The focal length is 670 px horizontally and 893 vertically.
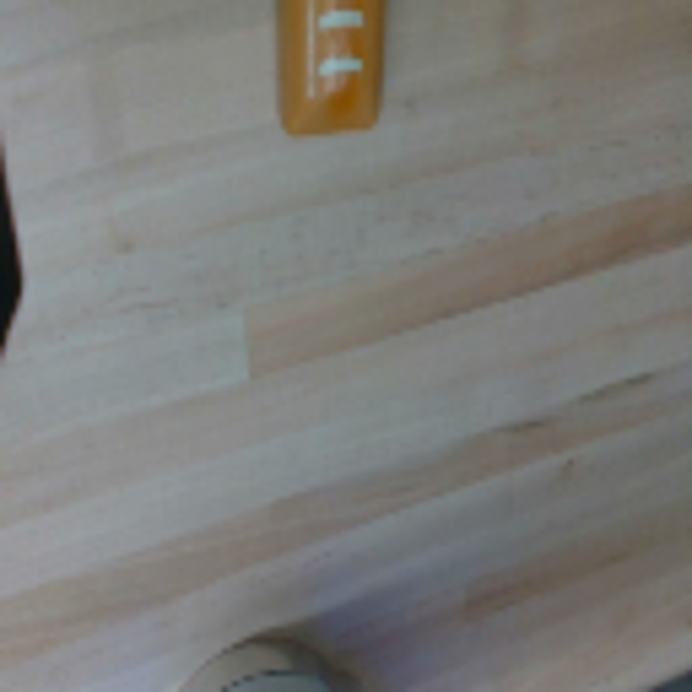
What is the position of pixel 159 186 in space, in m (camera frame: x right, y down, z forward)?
(-0.091, -0.057, 0.324)

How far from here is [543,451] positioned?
0.466m

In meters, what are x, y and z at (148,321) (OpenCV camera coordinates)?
(-0.103, -0.009, 0.348)

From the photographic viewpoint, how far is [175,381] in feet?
1.196

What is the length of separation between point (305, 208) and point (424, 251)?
0.241ft

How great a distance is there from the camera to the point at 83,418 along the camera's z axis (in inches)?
14.08

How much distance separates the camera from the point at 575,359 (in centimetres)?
44.3

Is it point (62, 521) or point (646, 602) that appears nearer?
point (62, 521)

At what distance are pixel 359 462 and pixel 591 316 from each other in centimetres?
16.6

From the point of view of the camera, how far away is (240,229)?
0.344 meters

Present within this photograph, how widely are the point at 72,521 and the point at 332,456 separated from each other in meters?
0.151

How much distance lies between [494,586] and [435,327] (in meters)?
0.185

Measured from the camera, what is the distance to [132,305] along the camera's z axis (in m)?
0.342

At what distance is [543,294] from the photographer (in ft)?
1.361

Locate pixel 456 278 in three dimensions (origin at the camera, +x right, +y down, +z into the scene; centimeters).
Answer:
(6.5, -2.9, 39.2)

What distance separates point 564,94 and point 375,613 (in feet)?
0.940

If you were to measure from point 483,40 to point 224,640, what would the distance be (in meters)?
0.319

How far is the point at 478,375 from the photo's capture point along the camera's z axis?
0.424 m

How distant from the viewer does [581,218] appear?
0.402 m

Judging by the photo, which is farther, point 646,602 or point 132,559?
point 646,602
